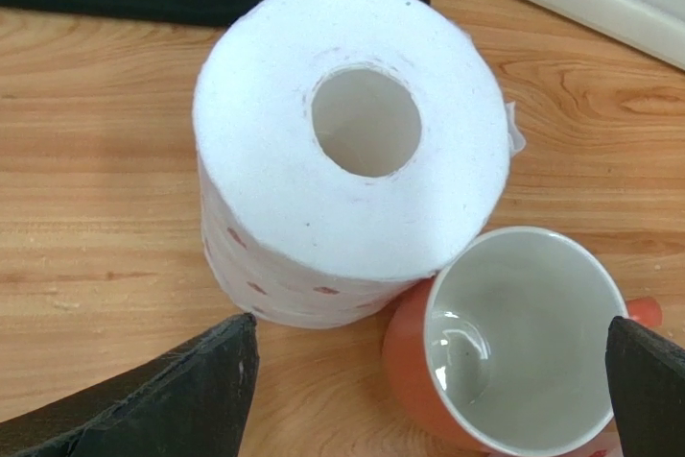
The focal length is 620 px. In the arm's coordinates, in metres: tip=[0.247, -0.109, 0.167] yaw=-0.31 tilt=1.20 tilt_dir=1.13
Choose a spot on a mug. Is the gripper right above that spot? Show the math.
Mug: at (500, 326)
Going straight down, the gripper lands at: (326, 390)
Error right in the image ≈ 0.079 m
Error up in the image ≈ 0.032 m
Image right, in the arm's axes = (cos(yaw), sin(yaw)) = (cos(-0.31), sin(-0.31)) = (0.952, -0.305)
Image up, in the arm's axes = (-sin(yaw), cos(yaw)) = (0.305, 0.952)
Move = error right · image right + error up · image up = 0.079 · (0.952, -0.305) + 0.032 · (0.305, 0.952) = (0.085, 0.006) m
Goal = tip + move = (0.247, -0.109) + (0.085, 0.006) = (0.332, -0.103) m
Distance to move = √(0.085² + 0.006²) = 0.085 m
Lined up (within 0.02 m)? 0.085 ≥ 0.02, so no
